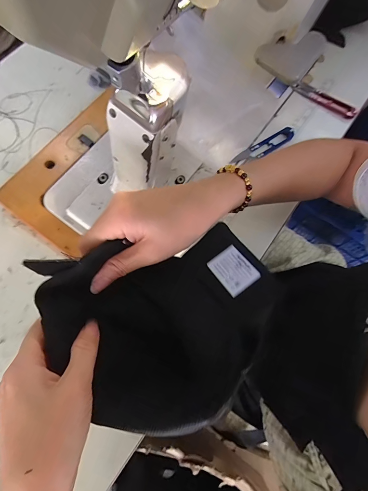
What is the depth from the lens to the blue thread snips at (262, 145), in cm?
43.4
